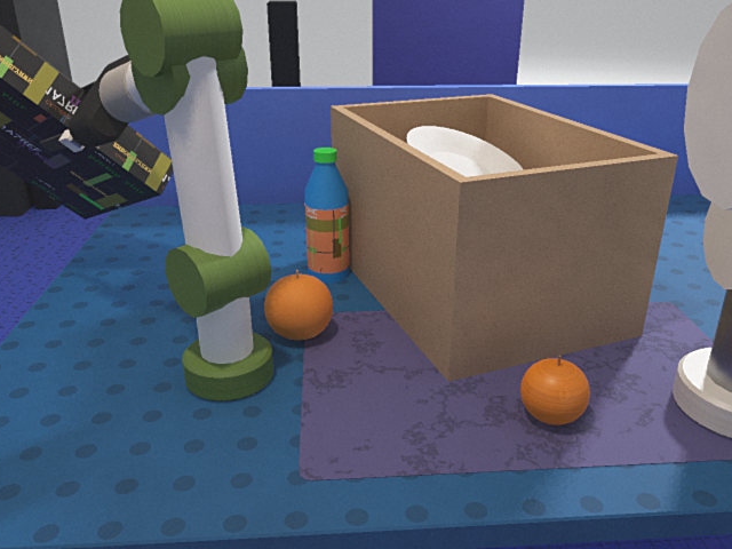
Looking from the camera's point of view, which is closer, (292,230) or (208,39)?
(208,39)

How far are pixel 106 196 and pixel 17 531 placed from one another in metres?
0.502

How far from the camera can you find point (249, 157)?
1221 mm

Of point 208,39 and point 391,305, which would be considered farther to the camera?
point 391,305

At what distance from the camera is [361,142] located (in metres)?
0.841

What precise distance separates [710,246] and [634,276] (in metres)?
0.133

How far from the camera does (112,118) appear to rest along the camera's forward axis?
2.260 ft

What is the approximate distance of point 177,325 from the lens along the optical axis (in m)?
0.822

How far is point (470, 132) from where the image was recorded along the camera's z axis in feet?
3.338

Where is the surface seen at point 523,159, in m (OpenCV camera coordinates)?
(0.224, -0.163, 0.945)

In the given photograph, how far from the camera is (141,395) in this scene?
2.265 feet

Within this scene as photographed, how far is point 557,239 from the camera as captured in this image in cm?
68.5

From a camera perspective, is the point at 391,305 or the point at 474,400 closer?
the point at 474,400

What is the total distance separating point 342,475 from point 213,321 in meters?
0.198

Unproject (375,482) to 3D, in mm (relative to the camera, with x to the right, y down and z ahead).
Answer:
(8, 179, 574)

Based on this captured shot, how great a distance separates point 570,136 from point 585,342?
0.264 meters

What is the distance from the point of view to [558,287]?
0.712 metres

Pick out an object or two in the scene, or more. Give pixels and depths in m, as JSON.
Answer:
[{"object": "box", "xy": [24, 111], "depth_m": 0.782}, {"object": "bottle", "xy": [327, 220], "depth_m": 0.888}]
